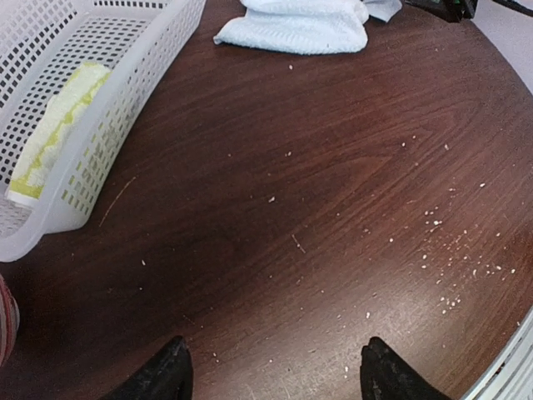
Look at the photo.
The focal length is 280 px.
Compared with the left side of the image, does the right side show less or more of the basket at (113, 35)?
[1] less
[2] more
[1]
Which direction of camera yaw, right or left, would take the basket at (113, 35) farther from the middle of the image?
[1] right
[2] left
[1]
